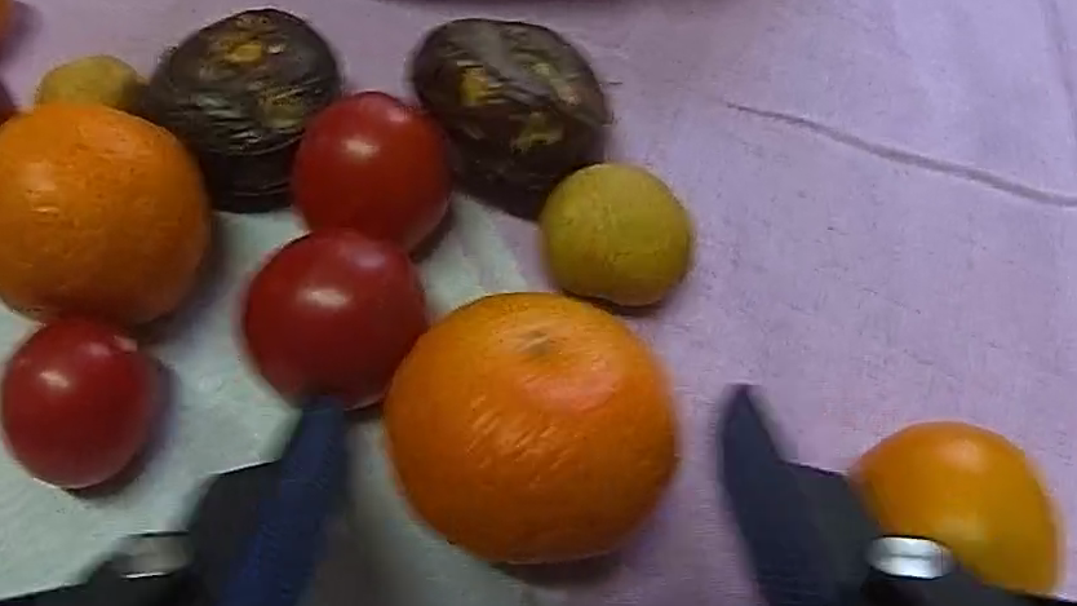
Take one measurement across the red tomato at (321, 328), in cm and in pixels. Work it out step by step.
True size ≈ 3.0 cm
Edges: (279, 393), (381, 239)
Size in the image = √((381 - 279)² + (393 - 239)²) = 185 px
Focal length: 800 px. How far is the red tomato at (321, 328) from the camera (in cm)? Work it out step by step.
Distance from the camera = focal length · true size / size in the image = 800 · 3.0 / 185 = 13.0 cm
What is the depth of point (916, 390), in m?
0.14
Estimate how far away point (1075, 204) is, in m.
0.17
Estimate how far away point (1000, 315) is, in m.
0.15
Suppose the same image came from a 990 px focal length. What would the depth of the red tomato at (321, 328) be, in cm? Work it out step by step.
Distance from the camera = focal length · true size / size in the image = 990 · 3.0 / 185 = 16.1 cm
